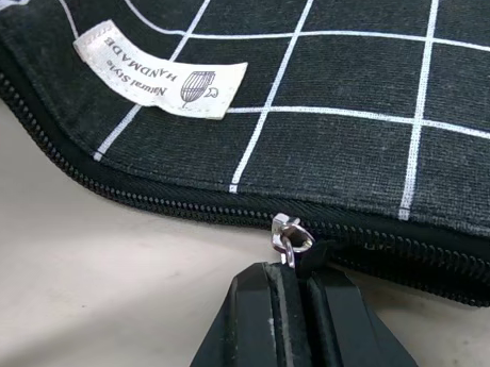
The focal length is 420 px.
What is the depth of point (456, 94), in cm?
10.8
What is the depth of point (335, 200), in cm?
9.2
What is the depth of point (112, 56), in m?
0.125
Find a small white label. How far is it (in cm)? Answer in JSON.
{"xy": [159, 81], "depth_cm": 12.4}
